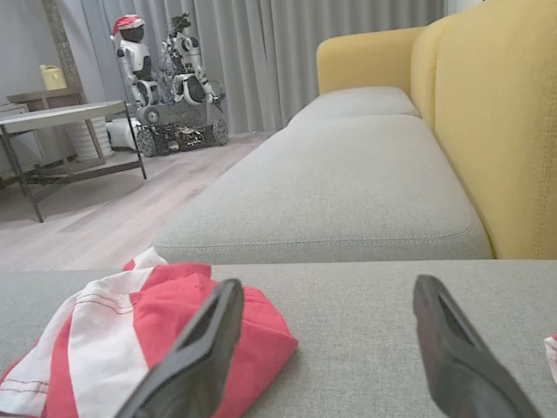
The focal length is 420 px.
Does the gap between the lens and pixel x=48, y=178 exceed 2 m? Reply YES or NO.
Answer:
YES
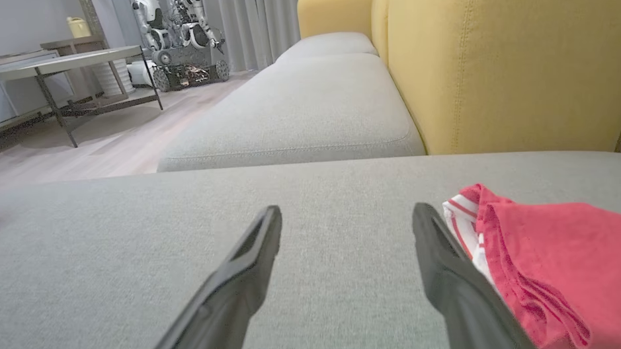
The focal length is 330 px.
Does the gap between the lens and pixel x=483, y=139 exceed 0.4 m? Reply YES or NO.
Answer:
YES
